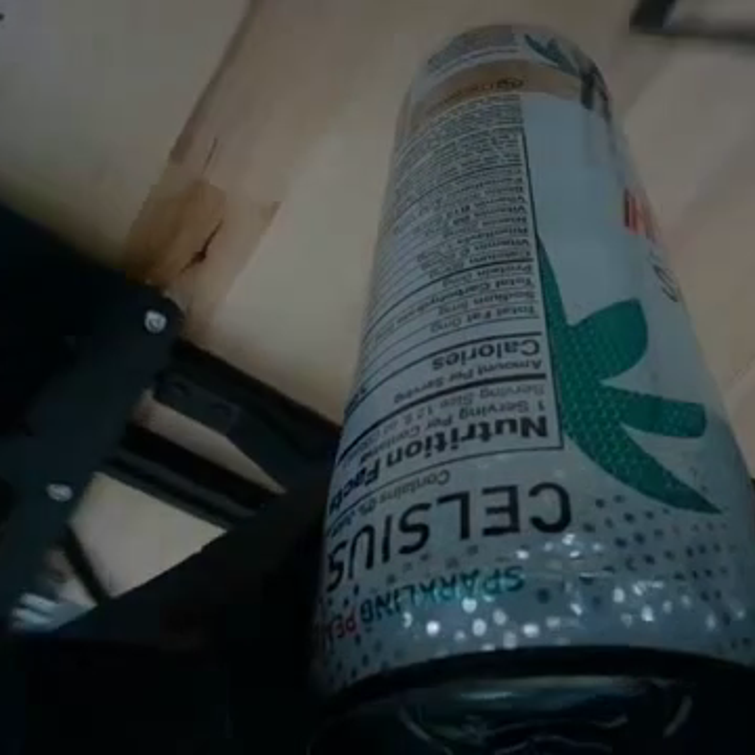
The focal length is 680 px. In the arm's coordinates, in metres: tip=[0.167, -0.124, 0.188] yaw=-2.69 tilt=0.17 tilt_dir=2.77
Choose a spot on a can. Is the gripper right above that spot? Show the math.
Can: at (548, 563)
Where the gripper would land: (437, 214)
Offset right in the image ≈ -0.007 m, ignoring height (the point only appears right of the landing spot because of the viewpoint)
Offset up in the image ≈ 0.021 m, ignoring height (the point only appears below the landing spot because of the viewpoint)
Image right, in the arm's axes = (cos(yaw), sin(yaw)) = (cos(-2.69), sin(-2.69)) = (-0.900, -0.436)
Image up, in the arm's axes = (-sin(yaw), cos(yaw)) = (0.436, -0.900)
Move = offset right × image right + offset up × image up = -0.007 × (-0.900, -0.436) + 0.021 × (0.436, -0.900) = (0.015, -0.016) m
New position = tip + move = (0.167, -0.124) + (0.015, -0.016) = (0.182, -0.140) m
Length of the move = √(0.015² + (-0.016)²) = 0.022 m
Lined up (within 0.02 m)? 0.022 ≥ 0.02, so no
